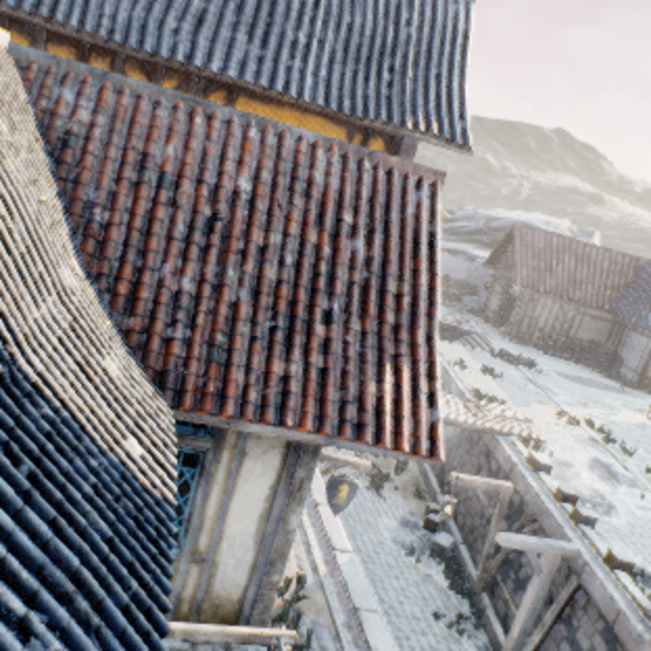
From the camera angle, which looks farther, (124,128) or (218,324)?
(124,128)

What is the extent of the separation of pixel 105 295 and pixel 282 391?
83.0 inches

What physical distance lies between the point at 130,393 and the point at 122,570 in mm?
2424

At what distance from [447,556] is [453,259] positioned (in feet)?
86.9

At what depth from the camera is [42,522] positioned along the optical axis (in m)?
2.91

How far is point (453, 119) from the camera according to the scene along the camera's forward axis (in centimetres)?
1226

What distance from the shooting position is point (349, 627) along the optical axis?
31.1 ft

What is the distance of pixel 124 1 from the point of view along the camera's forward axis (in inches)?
422

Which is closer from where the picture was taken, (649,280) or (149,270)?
(149,270)

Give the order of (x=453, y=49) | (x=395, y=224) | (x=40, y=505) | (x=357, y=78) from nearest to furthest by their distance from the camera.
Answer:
1. (x=40, y=505)
2. (x=395, y=224)
3. (x=357, y=78)
4. (x=453, y=49)

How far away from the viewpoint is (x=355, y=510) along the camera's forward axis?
20.0 m

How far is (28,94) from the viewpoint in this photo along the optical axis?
7362mm

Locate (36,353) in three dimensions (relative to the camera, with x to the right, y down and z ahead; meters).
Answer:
(-1.85, 0.18, 4.19)

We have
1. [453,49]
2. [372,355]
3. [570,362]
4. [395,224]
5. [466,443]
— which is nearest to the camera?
[372,355]

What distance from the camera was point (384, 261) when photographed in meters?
8.24

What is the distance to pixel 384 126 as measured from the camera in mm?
11720

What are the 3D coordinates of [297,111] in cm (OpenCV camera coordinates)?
(-52, -371, 1168)

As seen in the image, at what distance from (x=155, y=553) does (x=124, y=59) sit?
30.2 feet

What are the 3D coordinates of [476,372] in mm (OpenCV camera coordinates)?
(6002, 1902, 27011)

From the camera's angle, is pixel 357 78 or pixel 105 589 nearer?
pixel 105 589

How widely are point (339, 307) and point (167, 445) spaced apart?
292cm

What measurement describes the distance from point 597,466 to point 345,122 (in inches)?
531

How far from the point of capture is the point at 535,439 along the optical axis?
19.8 meters
